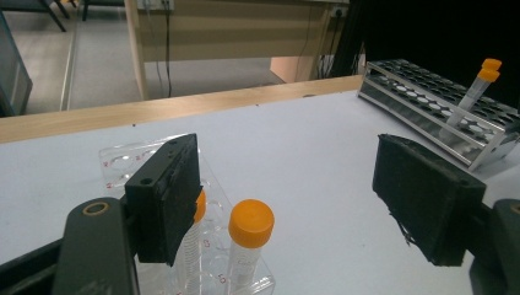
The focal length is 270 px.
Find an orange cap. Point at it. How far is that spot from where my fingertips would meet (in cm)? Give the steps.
Where the fingertips would meet: at (283, 152), depth: about 11.2 cm
Orange cap: at (252, 219), depth: about 12.4 cm
Ahead = object depth - fingertip depth = 12.4 - 11.2 = 1.2 cm
Right of the fingertips: about -1.3 cm
Down from the fingertips: about 3.1 cm
Straight-line distance = sqrt(ahead^2 + right^2 + down^2) = sqrt(1.2^2 + (-1.3)^2 + 3.1^2) = 3.6 cm
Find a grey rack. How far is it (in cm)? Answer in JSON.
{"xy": [409, 90], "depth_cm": 46.5}
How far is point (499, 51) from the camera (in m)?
0.837
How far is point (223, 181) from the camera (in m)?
0.308
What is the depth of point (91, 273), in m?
0.044
